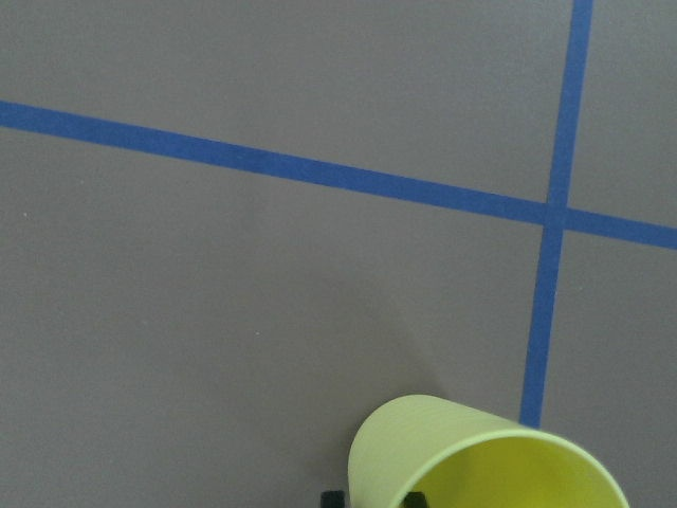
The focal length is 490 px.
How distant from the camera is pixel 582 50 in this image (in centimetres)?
22.4

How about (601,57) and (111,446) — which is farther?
(601,57)

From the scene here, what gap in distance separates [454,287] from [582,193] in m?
0.074

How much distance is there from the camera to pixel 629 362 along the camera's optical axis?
22.2 centimetres

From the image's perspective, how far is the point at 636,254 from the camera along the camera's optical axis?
0.225 meters

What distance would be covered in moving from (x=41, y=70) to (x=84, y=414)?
5.24 inches

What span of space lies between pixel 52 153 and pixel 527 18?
0.683 feet

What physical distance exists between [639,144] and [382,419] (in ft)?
0.563

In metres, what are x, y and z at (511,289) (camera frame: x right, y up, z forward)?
(0.075, -0.014, 0.215)

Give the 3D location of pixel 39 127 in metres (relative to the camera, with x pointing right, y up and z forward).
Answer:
(-0.115, 0.050, 0.188)

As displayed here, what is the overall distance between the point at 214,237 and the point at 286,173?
39mm

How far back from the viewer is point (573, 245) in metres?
0.220

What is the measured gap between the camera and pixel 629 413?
0.727 feet

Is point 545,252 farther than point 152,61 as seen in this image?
Yes

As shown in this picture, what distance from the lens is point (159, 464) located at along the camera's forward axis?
19.1cm

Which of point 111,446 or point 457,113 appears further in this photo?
point 457,113

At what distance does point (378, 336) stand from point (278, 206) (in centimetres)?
6.7

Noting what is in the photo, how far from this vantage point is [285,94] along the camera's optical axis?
20.3 cm

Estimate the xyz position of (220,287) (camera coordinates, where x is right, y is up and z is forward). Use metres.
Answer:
(-0.047, -0.012, 0.196)

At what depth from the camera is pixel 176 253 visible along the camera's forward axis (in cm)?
19.4

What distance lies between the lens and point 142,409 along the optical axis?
0.190m
